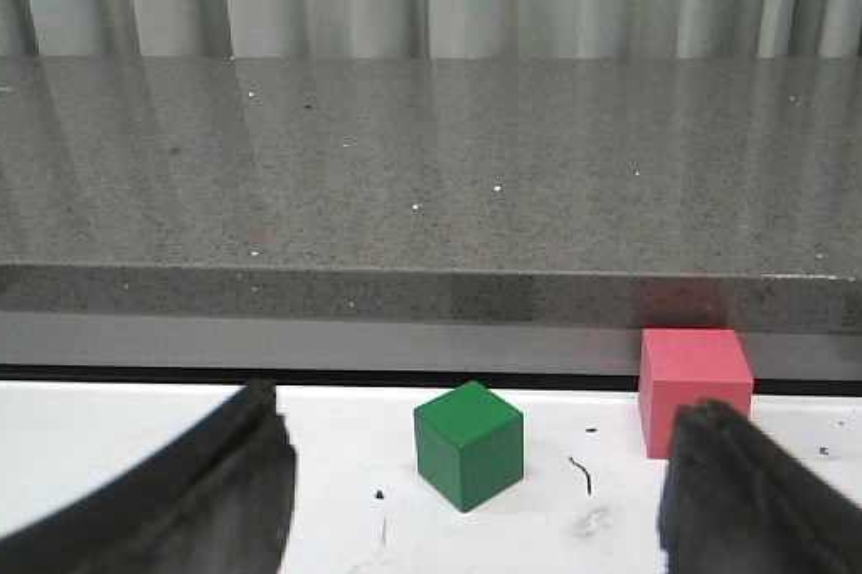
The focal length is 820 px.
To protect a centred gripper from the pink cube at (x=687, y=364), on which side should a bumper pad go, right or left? Right.
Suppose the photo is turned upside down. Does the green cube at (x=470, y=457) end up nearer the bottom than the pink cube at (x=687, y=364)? No.
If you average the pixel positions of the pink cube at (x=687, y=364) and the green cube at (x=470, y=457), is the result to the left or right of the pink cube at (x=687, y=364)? Left.
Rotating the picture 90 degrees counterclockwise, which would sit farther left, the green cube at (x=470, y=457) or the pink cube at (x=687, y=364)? The pink cube.
